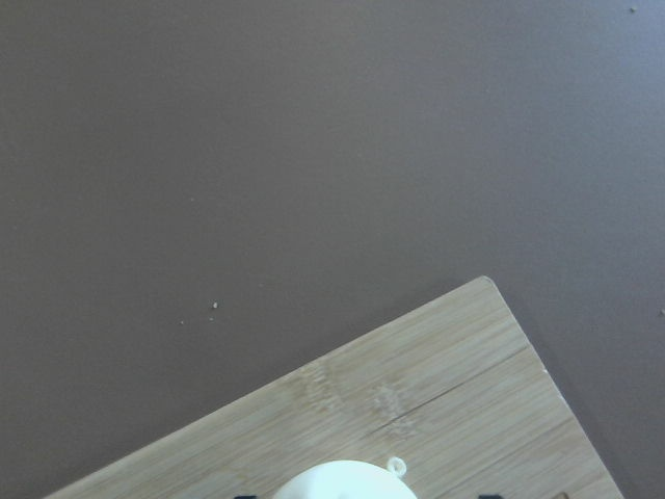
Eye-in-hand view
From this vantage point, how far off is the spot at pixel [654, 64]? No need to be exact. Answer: 26 cm
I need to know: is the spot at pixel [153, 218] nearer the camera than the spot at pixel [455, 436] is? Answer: no
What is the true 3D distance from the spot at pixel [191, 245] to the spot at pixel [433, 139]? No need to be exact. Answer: 13 cm
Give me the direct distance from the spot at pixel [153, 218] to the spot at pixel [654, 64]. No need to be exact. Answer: 27 cm
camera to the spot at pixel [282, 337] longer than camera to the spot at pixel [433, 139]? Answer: no
